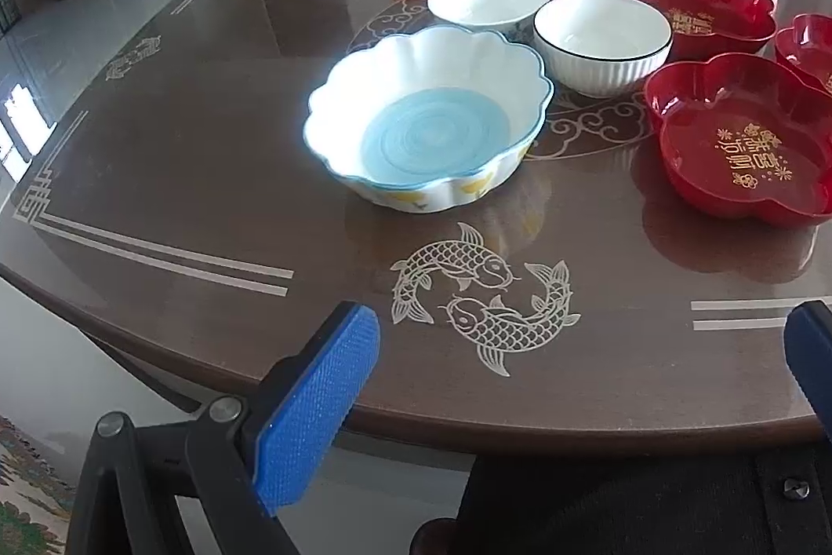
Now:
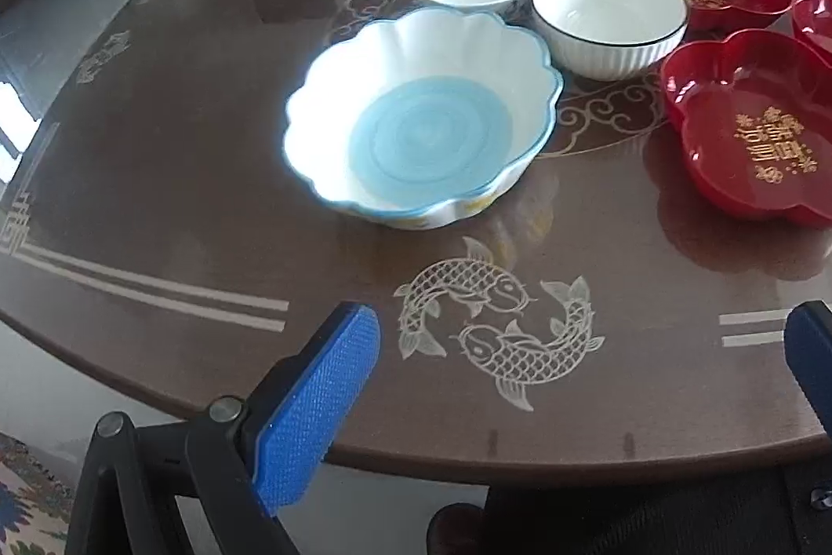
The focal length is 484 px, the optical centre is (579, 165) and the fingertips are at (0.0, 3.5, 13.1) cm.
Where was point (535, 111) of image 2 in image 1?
[529, 114]
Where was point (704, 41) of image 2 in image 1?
[688, 62]
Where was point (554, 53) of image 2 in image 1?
[549, 66]
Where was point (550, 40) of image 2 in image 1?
[547, 55]
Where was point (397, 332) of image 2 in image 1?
[390, 304]
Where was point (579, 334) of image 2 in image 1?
[558, 311]
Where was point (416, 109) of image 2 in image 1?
[423, 114]
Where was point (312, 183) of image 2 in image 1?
[327, 161]
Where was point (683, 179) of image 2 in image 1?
[664, 182]
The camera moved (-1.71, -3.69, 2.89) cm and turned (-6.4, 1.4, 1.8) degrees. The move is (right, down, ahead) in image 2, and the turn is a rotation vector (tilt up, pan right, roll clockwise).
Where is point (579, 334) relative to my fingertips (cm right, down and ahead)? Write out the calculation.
Same point in image 1: (558, 311)
Lens distortion: small
Without the rotation = (558, 311) rotated by (6.4, -1.4, -1.8) degrees = (550, 255)
Parallax in y = 255 - 334 = -79 px
Pixels from centre = 255 - 165 = 90 px
Depth = (focal length × move down - pixels from centre × move ahead) / parallax = (484 × (-3.69) - 90 × 2.89) / (-79) = (-1785.96 - 260.1) / (-79) = -2046.06 / (-79) = 25.9 cm
Right of the camera ≈ 0.0 cm
Down from the camera ≈ 9.4 cm
Offset = (right, down, depth) - fingertips = (0.0, 9.4, 25.9) - (0.0, 3.5, 13.1) = (0.0, 5.9, 12.8) cm
Between the fingers? no
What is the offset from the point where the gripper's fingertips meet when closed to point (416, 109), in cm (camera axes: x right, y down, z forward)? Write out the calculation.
Same point in image 1: (423, 114)
Lens distortion: small
Without the rotation = (423, 114) rotated by (6.4, -1.4, -1.8) degrees = (404, 63)
Parallax in y = 63 - 109 = -46 px
Pixels from centre = 63 - 165 = -102 px
Depth = (focal length × move down - pixels from centre × move ahead) / parallax = (484 × (-3.69) - (-102) × 2.89) / (-46) = (-1785.96 - (-294.78)) / (-46) = -1491.18 / (-46) = 32.4 cm
Right of the camera ≈ -11.5 cm
Down from the camera ≈ -4.0 cm
Offset = (right, down, depth) - fingertips = (-11.5, -4.0, 32.4) - (0.0, 3.5, 13.1) = (-11.5, -7.5, 19.3) cm
Between the fingers? no
